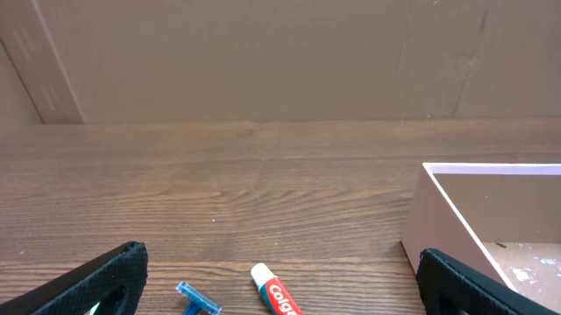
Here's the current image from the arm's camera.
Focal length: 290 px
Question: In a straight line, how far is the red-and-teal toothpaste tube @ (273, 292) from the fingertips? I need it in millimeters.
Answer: About 167 mm straight-line.

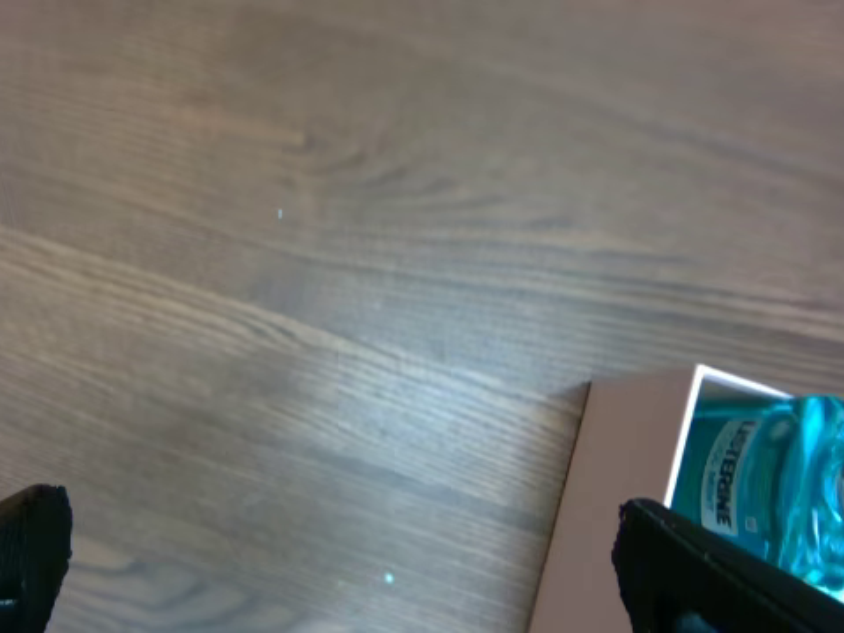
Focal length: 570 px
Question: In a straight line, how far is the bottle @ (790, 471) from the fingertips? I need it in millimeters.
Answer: About 224 mm straight-line.

